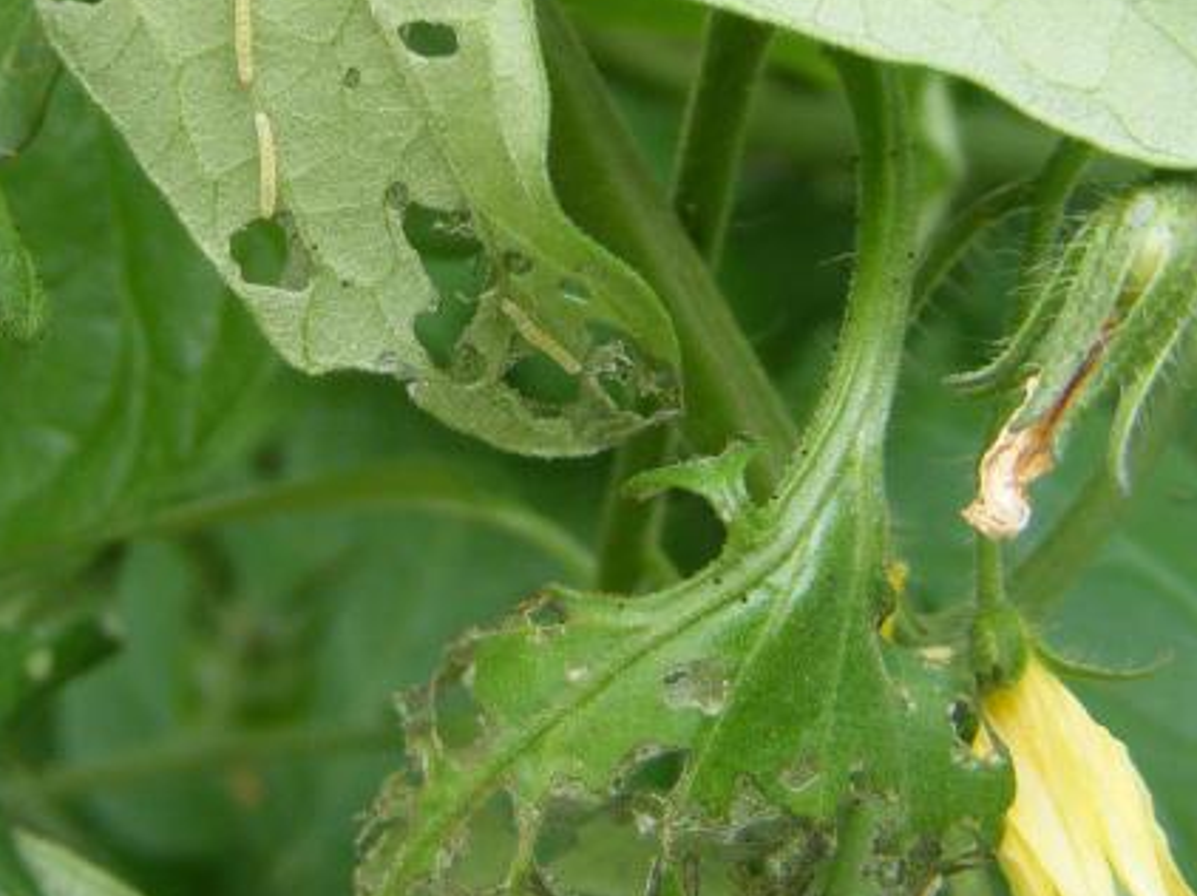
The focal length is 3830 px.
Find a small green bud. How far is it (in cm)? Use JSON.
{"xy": [1093, 338], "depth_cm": 20.1}
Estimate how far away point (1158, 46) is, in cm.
20.4
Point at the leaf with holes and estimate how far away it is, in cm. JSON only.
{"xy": [180, 29], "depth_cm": 21.9}
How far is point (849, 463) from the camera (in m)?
0.207
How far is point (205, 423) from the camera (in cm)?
26.4
